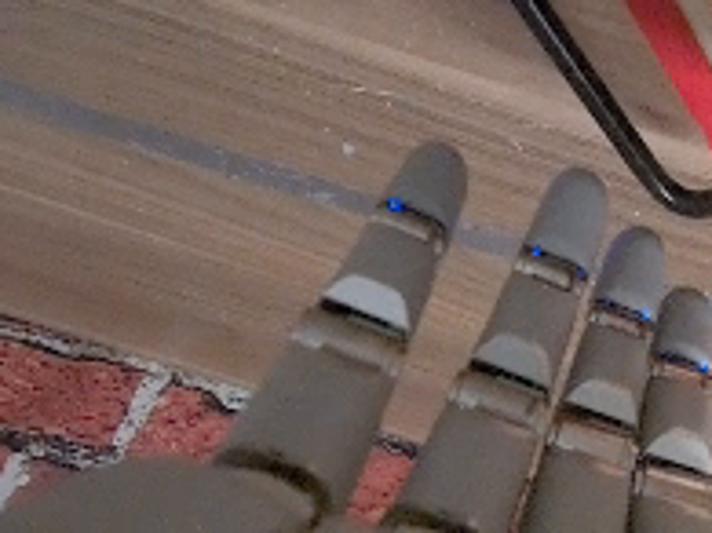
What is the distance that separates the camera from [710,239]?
29.9 cm

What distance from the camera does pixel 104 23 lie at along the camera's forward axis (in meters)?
0.38

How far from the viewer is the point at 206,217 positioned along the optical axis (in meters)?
0.47

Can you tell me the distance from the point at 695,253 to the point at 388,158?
0.13 m

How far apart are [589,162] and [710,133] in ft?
0.51

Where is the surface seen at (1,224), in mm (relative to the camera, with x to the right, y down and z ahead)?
(-183, -17, 581)

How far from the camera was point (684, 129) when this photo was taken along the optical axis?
268 mm

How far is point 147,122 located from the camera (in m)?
0.42

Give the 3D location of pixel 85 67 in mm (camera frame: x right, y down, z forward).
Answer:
(-97, -72, 410)

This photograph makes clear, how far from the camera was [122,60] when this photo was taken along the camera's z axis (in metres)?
0.39

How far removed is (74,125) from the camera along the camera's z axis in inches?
17.85

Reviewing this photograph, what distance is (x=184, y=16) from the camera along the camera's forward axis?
0.35 metres
